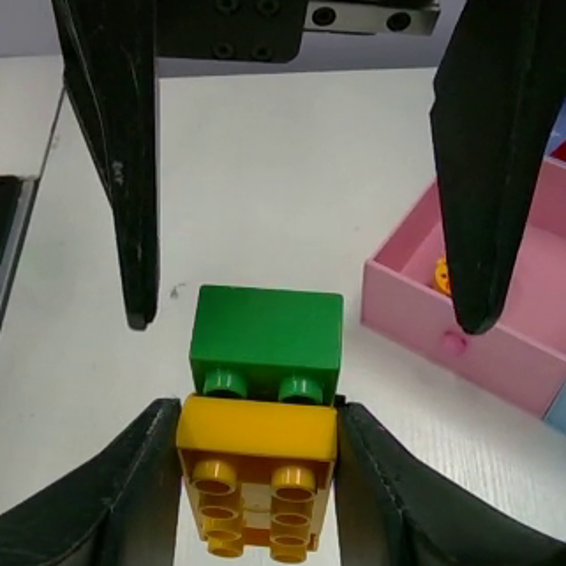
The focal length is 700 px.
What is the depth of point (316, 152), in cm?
64.9
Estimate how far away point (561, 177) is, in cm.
52.6
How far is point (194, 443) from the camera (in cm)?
13.3
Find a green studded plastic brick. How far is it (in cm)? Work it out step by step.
Location: (265, 342)
Opposite edges: (193, 340), (341, 350)
Size in pixels = √((341 − 193)² + (350 − 340)²) = 148 px
True size ≈ 3.1 cm
Distance = focal length × true size ÷ size in pixels = 700 × 3.1 ÷ 148 = 14.7 cm
